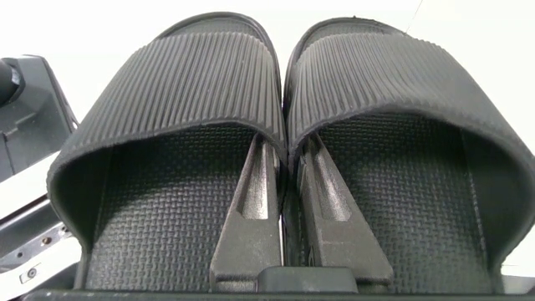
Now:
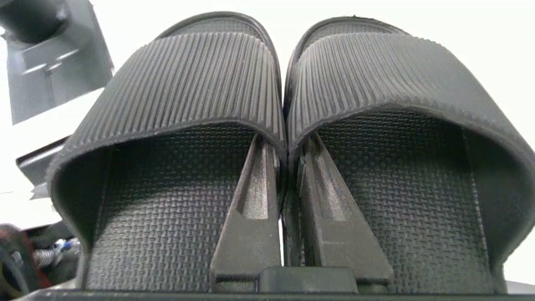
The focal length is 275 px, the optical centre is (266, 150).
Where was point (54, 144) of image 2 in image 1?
[25, 207]
